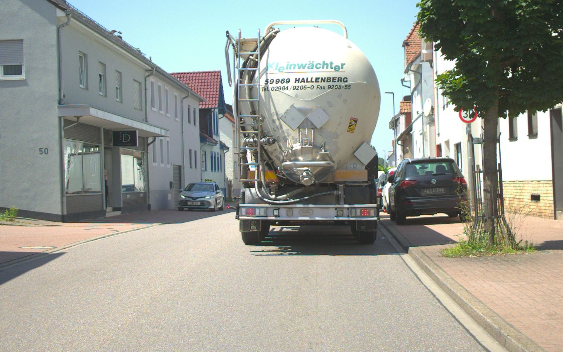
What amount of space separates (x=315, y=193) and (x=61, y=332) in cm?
786

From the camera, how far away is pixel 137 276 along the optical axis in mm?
13822

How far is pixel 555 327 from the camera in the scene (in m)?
8.43

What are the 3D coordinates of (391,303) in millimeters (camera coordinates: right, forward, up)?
(1197, 10720, -1388)

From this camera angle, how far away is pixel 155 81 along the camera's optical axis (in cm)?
4702

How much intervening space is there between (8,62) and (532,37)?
2192cm

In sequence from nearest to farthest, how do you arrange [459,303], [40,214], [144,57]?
[459,303], [40,214], [144,57]

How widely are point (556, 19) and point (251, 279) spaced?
580 centimetres

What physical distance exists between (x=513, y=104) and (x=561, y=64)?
4.35 feet

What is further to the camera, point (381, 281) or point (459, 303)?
point (381, 281)

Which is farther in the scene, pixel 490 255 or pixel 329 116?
pixel 329 116

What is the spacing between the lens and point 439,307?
10.4m

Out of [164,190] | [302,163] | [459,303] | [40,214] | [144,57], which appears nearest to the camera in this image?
[459,303]

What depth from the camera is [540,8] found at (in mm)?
13578

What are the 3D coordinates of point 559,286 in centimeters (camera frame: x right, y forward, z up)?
(301, 1083, -122)

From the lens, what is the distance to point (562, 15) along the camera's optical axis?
47.1 feet

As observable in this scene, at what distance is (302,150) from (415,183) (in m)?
8.66

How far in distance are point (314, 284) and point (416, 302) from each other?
6.32ft

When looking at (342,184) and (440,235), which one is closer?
(342,184)

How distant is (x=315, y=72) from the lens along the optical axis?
1608cm

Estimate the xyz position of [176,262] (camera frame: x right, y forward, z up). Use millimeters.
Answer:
(-1595, 15612, -1396)

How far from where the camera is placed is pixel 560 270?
40.3ft

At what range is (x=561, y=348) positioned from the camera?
757cm
